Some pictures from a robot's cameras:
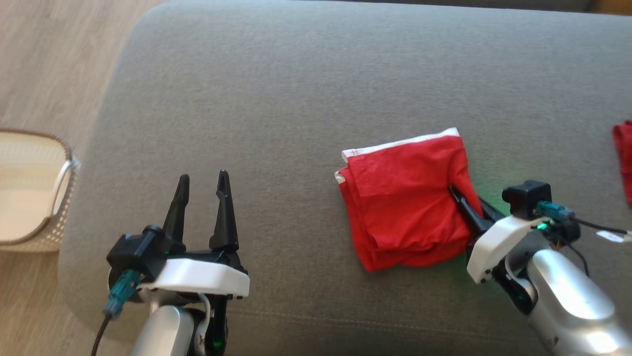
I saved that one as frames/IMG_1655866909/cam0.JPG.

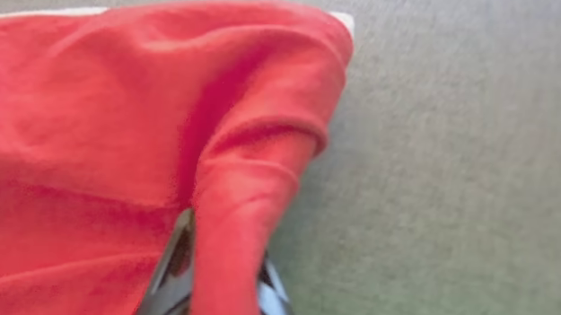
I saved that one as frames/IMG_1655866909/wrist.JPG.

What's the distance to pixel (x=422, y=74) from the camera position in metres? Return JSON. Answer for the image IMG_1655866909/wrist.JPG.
{"answer_m": 0.175}

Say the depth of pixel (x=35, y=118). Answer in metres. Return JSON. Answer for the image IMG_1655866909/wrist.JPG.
{"answer_m": 0.116}

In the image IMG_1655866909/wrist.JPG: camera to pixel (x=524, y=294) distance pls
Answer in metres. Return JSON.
{"answer_m": 0.123}

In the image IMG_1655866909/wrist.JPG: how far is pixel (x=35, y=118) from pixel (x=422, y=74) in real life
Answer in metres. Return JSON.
{"answer_m": 0.136}

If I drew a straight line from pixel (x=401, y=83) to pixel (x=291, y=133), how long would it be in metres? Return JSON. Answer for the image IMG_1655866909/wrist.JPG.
{"answer_m": 0.087}

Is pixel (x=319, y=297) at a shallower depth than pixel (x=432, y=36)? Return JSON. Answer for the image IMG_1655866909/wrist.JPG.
{"answer": true}

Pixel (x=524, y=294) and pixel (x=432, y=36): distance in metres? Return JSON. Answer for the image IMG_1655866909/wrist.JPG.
{"answer_m": 0.106}

